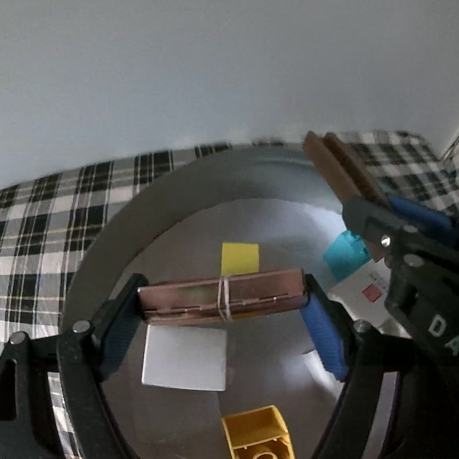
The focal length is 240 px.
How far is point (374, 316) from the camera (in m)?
0.11
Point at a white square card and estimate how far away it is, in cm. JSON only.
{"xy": [185, 358], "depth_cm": 9.6}
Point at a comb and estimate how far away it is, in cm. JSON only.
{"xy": [336, 166], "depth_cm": 12.8}
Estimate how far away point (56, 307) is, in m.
0.16
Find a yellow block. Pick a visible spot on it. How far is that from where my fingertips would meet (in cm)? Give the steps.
Where the fingertips would meet: pixel (221, 279), depth ≈ 13.1 cm
Yellow block: pixel (240, 258), depth ≈ 15.8 cm
Ahead = object depth - fingertip depth = 15.8 - 13.1 = 2.7 cm
Right of the fingertips ≈ 1.2 cm
Down from the fingertips ≈ -0.7 cm
Distance = √(ahead² + right² + down²) = √(2.7² + 1.2² + (-0.7)²) = 3.0 cm
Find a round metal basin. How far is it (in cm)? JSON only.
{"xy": [121, 217], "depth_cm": 13.9}
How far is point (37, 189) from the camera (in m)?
0.23
